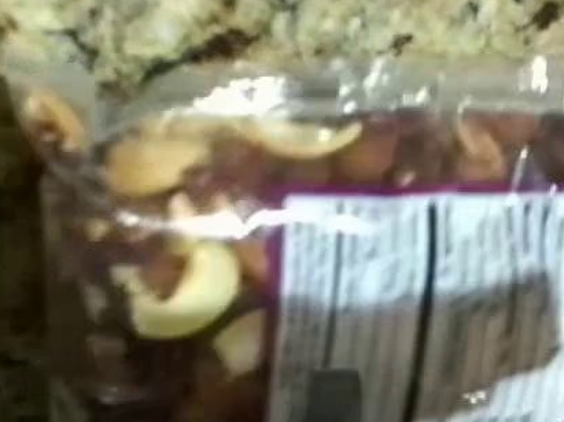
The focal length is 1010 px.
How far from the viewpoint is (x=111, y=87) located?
0.212 m

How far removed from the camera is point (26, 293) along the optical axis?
0.808 ft

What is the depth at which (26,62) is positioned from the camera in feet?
0.656

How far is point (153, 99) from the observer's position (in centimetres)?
21.4

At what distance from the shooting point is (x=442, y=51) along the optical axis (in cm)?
24.3
